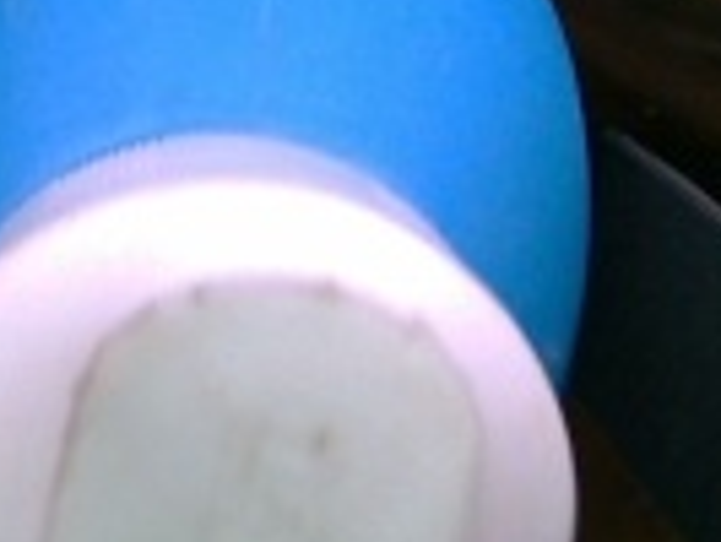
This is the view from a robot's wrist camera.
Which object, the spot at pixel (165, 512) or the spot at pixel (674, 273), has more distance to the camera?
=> spot at pixel (674, 273)
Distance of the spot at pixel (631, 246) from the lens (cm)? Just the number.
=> 10.1
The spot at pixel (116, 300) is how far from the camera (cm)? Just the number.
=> 5.8
